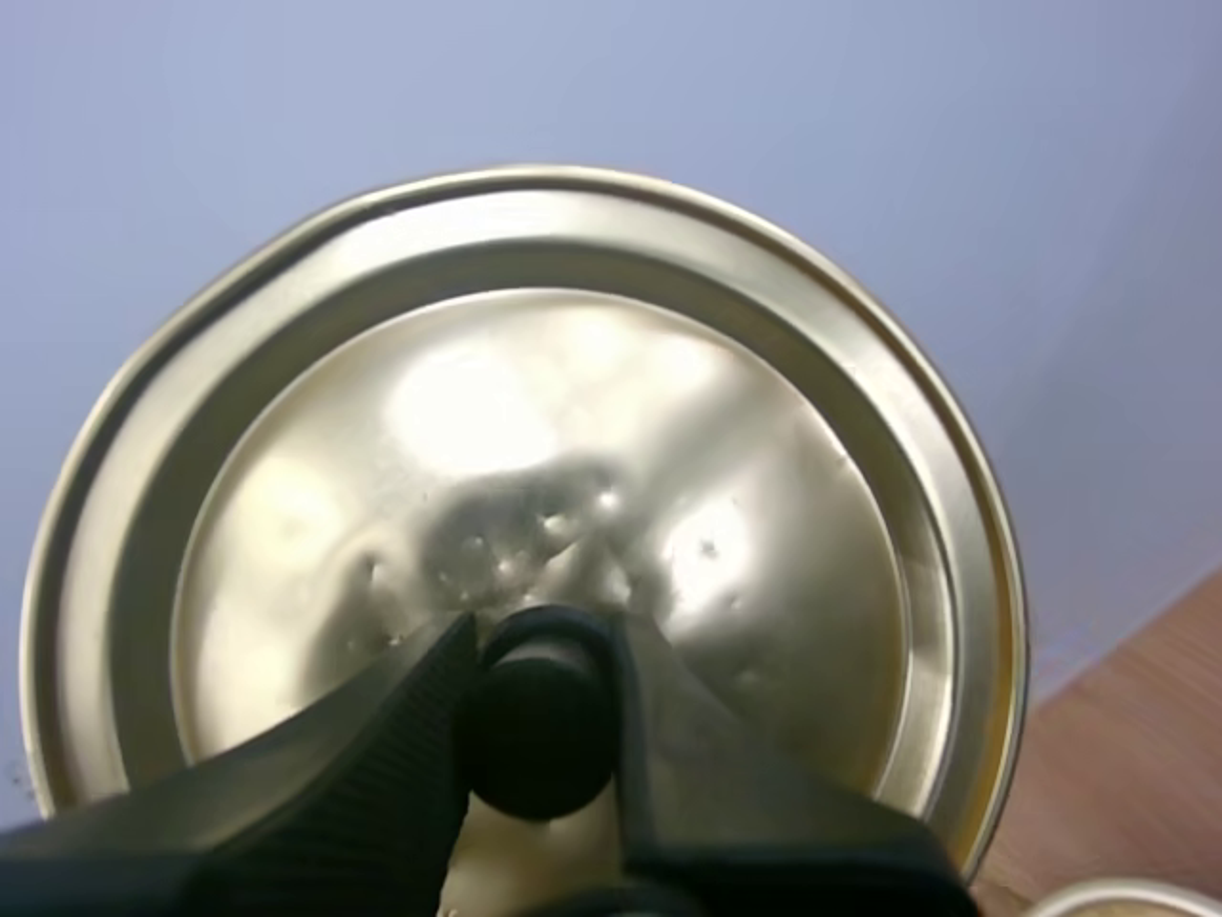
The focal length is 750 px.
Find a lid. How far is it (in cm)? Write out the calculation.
Pixel: (493, 392)
Edge pixels: (63, 473), (1011, 534)
Size in pixels = sqrt((1011 - 63)^2 + (534 - 473)^2) = 950 px
Actual size ≈ 17.6 cm
Distance from the camera = focal length * actual size / size in pixels = 750 * 17.6 / 950 = 13.9 cm
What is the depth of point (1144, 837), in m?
0.465
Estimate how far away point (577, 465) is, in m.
0.141
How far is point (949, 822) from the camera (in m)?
0.140
